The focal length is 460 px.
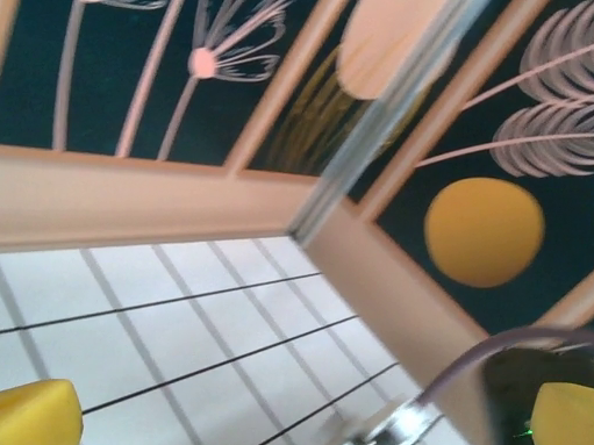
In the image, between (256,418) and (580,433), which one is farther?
(256,418)

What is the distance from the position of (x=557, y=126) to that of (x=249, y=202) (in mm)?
482

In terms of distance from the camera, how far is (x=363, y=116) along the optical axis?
0.809 m

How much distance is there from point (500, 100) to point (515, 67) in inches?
1.98

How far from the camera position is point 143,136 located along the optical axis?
1.744 feet

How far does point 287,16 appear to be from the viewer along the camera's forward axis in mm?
545

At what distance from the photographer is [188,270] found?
62.3 cm

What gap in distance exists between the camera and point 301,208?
898mm

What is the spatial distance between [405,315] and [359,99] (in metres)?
0.383

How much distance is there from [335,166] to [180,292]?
15.68 inches

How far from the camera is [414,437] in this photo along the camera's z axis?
0.834 feet

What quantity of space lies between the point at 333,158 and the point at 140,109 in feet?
1.362

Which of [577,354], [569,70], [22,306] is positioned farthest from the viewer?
[569,70]

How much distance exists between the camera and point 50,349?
422 millimetres

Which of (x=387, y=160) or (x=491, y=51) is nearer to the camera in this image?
(x=491, y=51)

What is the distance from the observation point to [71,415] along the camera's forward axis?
9.1 cm

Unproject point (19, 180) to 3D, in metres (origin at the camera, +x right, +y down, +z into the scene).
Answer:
(-0.281, -0.042, 0.466)

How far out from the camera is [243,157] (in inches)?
26.60

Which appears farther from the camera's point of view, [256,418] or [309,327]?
[309,327]

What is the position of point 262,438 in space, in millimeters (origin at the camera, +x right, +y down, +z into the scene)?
(-36, 226, 473)

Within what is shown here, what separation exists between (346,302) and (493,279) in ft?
0.792

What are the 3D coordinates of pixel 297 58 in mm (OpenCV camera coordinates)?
(0, -213, 605)

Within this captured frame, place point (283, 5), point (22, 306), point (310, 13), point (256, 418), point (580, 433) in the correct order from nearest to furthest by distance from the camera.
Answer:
point (580, 433) < point (22, 306) < point (256, 418) < point (283, 5) < point (310, 13)
